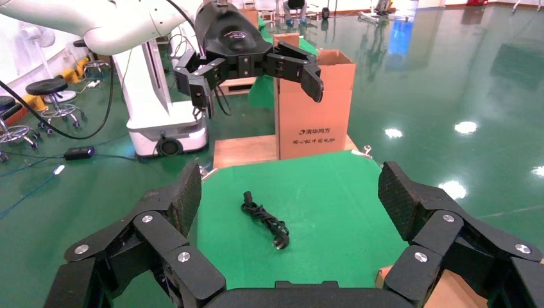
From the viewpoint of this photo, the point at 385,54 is 2.16 m away.
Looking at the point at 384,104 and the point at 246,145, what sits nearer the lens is the point at 246,145.
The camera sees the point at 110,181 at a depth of 0.98 m.
